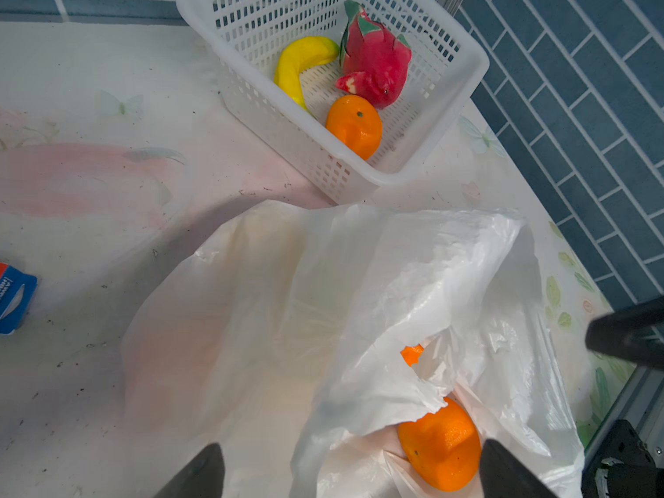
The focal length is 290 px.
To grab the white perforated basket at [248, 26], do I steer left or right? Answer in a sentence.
With the gripper as reference, the white perforated basket at [248, 26] sits to the left.

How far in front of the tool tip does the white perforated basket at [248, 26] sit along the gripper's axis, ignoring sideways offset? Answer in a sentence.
Looking down the gripper's axis, the fingertips are behind the white perforated basket at [248, 26] by 0.360 m.

